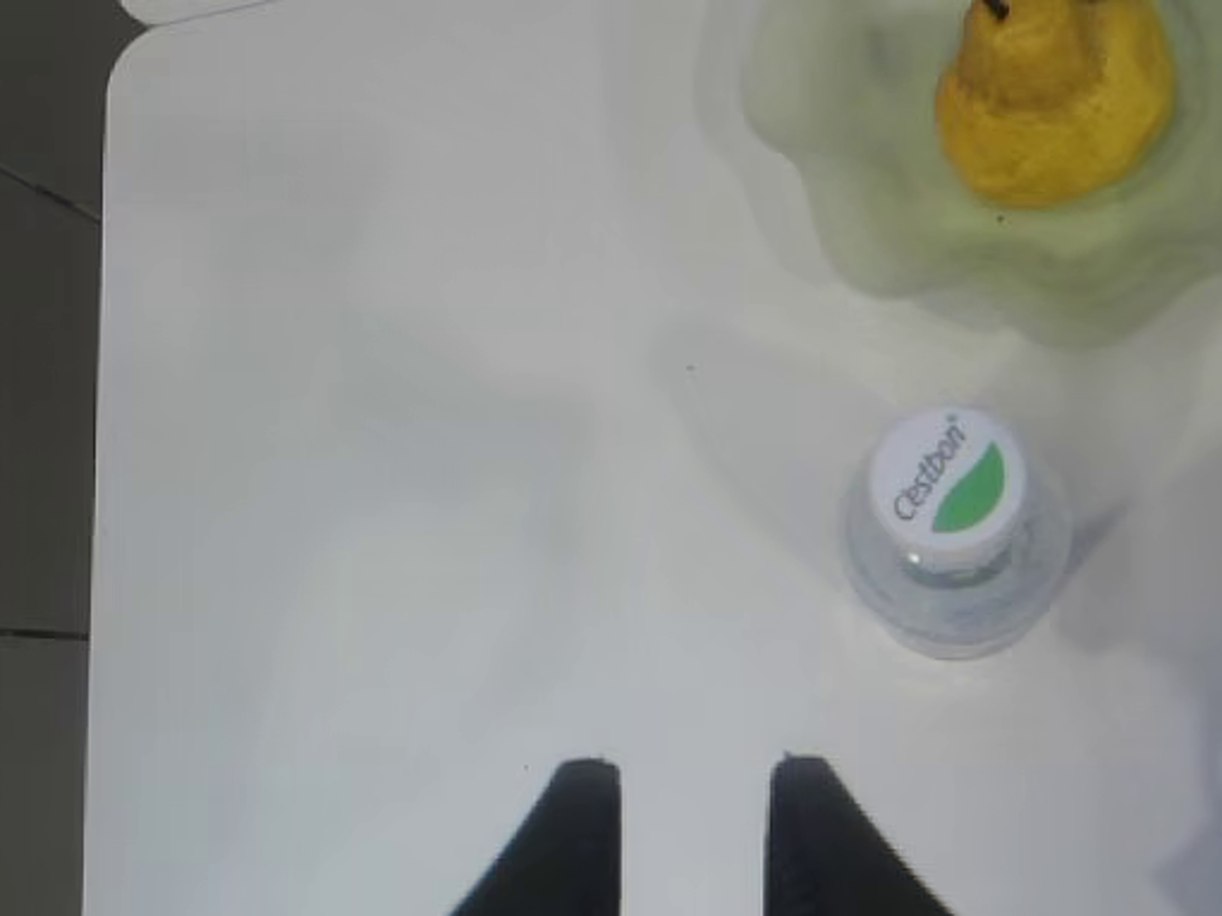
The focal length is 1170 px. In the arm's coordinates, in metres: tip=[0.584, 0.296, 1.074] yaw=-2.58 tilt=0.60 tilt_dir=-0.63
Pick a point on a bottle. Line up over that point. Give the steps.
Bottle: at (957, 520)
Going straight down, the gripper lands at: (889, 781)
Error right in the image: about 0.027 m
Error up in the image: about 0.055 m
Image right, in the arm's axes = (cos(yaw), sin(yaw)) = (cos(-2.58), sin(-2.58)) = (-0.846, -0.533)
Image up, in the arm's axes = (-sin(yaw), cos(yaw)) = (0.533, -0.846)
Move = error right * image right + error up * image up = 0.027 * (-0.846, -0.533) + 0.055 * (0.533, -0.846) = (0.006, -0.061) m
Goal = tip + move = (0.584, 0.296) + (0.006, -0.061) = (0.590, 0.235) m
Length of the move = sqrt(0.006^2 + (-0.061)^2) = 0.061 m
Already lined up (within 0.02 m)? 0.061 >= 0.02, so no
